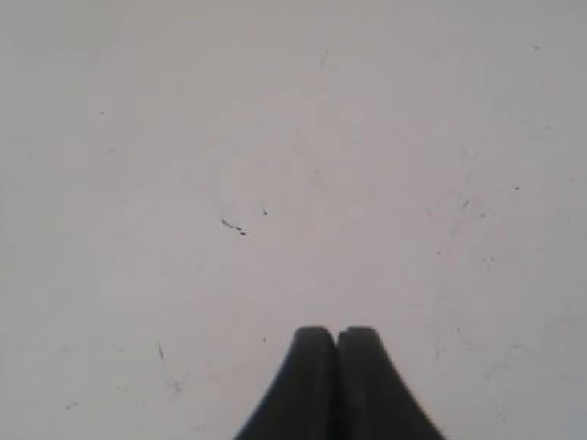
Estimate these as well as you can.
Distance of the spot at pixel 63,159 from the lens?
0.352 m.

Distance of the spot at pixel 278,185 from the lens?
0.344 m.

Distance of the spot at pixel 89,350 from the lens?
0.272 m.

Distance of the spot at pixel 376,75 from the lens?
0.420 m.

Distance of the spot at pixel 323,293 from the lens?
0.296 m.

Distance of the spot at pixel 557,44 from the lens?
0.458 m.

